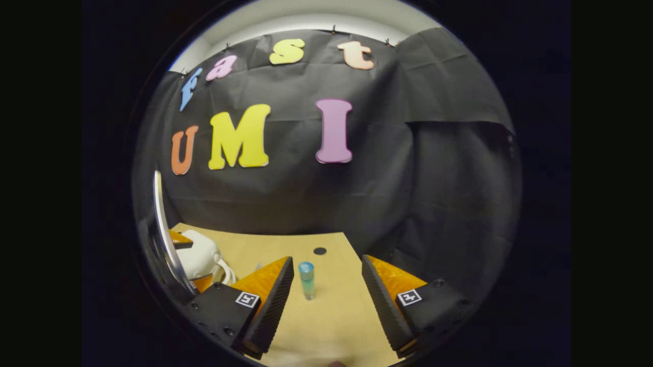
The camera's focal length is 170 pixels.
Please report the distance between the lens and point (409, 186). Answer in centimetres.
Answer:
About 83.5 centimetres
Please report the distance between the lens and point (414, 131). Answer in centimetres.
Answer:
About 75.6 centimetres
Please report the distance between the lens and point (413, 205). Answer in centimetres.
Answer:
About 83.2 centimetres
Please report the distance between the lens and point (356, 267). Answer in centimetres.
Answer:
About 56.9 centimetres
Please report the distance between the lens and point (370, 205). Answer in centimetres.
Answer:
About 82.9 centimetres
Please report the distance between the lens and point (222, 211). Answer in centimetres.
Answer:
About 75.0 centimetres
